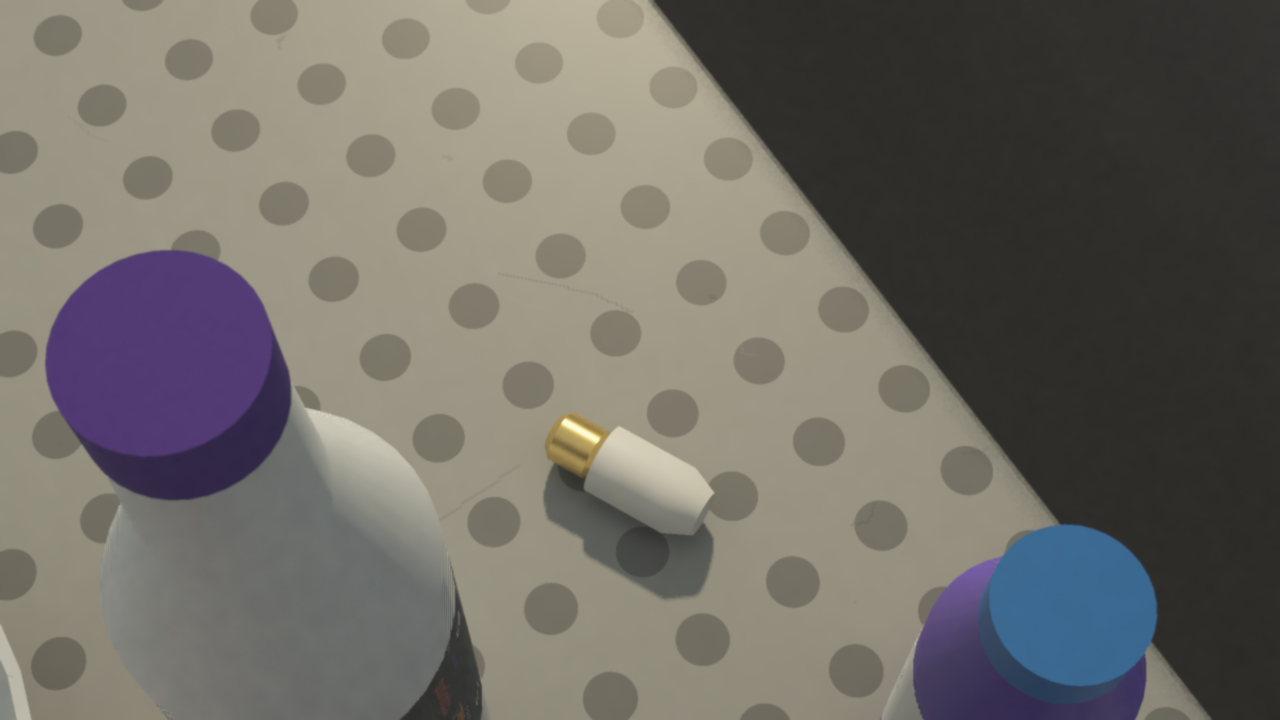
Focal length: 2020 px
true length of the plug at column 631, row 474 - 43 millimeters
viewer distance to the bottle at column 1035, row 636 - 360 millimeters
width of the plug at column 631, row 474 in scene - 18 millimeters
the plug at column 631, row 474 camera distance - 489 millimeters
